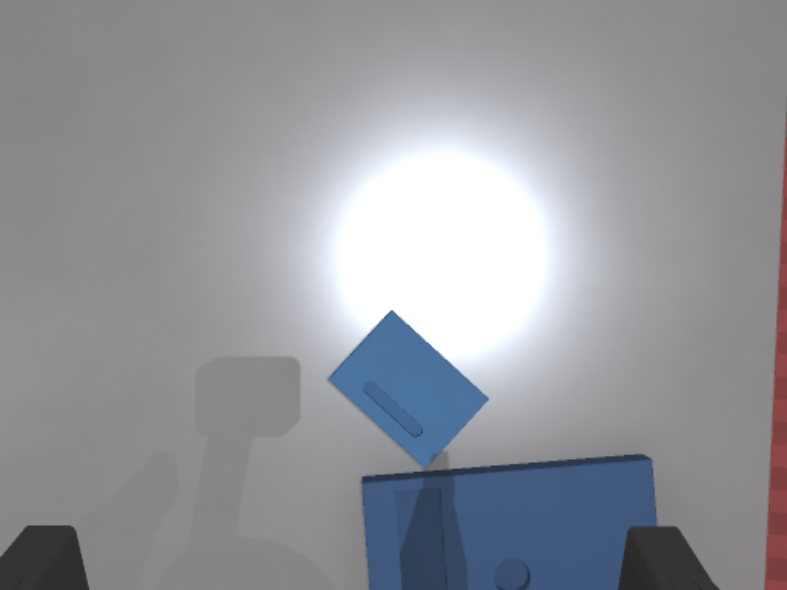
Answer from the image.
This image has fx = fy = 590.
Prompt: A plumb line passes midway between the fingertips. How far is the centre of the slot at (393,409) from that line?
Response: 1.2 centimeters

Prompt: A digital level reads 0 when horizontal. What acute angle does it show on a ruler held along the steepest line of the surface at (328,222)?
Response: 0 deg

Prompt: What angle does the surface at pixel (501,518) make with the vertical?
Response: 90 deg

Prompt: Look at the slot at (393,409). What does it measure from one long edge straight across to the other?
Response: 0.7 centimeters

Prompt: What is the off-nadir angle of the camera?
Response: 1 deg

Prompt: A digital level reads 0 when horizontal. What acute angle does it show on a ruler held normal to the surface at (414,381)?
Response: 90 deg

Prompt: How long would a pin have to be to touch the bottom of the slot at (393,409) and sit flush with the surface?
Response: 0.4 centimeters

